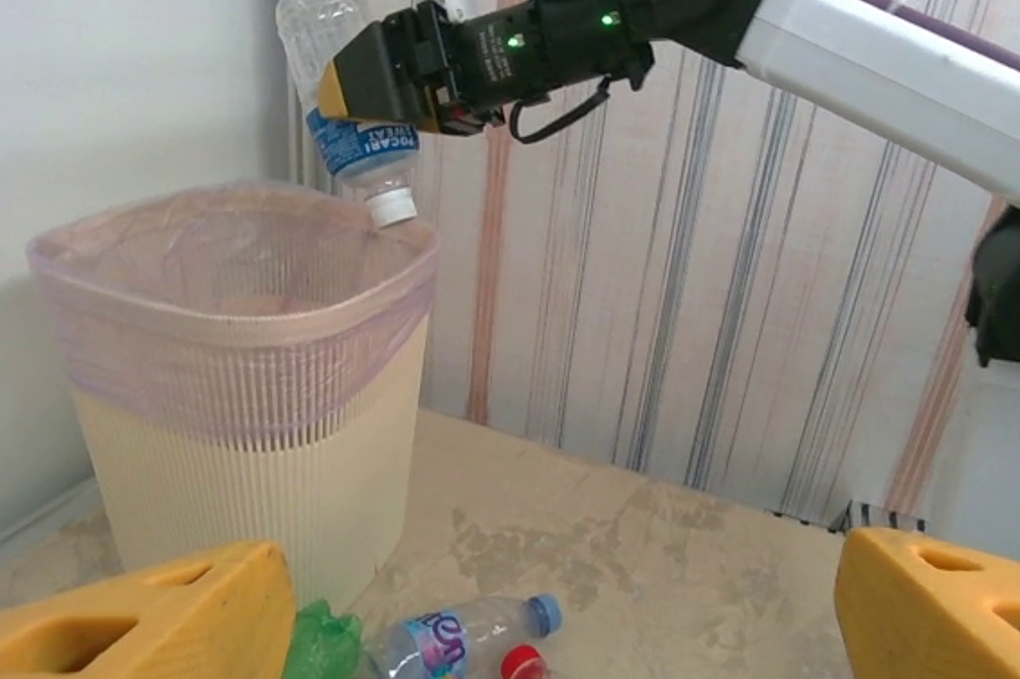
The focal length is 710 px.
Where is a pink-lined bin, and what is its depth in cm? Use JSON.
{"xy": [253, 456], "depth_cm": 45.6}
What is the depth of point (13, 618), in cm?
7.1
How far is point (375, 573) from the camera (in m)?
0.63
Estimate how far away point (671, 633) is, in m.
0.61
